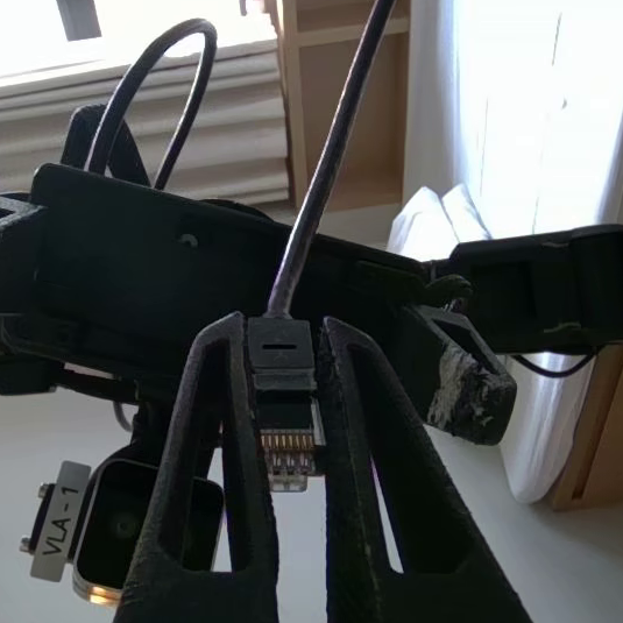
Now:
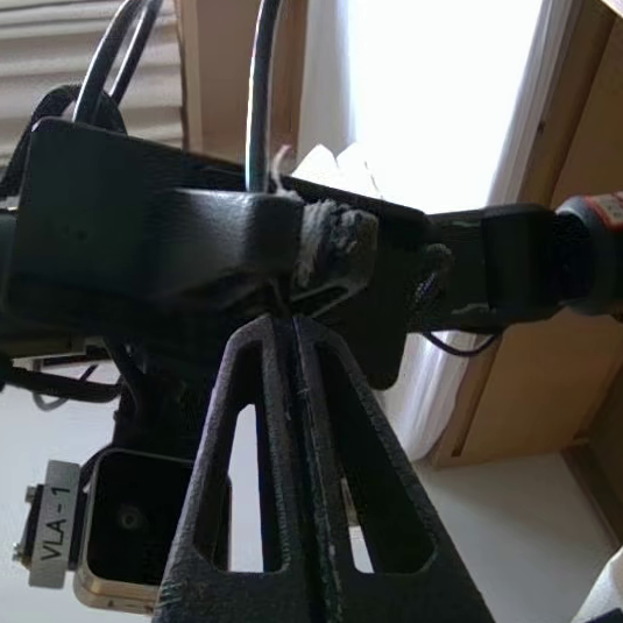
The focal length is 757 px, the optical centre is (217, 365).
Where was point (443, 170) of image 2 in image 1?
[552, 199]
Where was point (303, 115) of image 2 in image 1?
[407, 160]
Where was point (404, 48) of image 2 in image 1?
[505, 86]
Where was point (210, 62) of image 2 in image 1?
[313, 113]
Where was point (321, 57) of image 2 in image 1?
[423, 101]
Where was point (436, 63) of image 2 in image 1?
[537, 99]
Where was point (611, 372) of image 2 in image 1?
out of view
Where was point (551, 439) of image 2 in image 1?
out of view
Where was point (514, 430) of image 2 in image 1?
out of view
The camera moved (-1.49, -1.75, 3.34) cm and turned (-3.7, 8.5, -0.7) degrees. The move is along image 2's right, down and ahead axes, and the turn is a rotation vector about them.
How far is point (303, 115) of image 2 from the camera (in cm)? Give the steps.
Match in image 1: (407, 160)
Lens distortion: small
Without the rotation = (407, 160) rotated by (3.7, -8.5, 0.7) degrees = (296, 114)
Disparity in x = 296 - 303 = -7 px, too small to triangulate
Depth ≈ 234.2 cm
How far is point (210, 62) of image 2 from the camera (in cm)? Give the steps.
Match in image 1: (313, 113)
Lens distortion: small
Without the rotation = (313, 113) rotated by (3.7, -8.5, 0.7) degrees = (205, 60)
Disparity in x = 205 - 210 = -5 px, too small to triangulate
Depth ≈ 219.3 cm
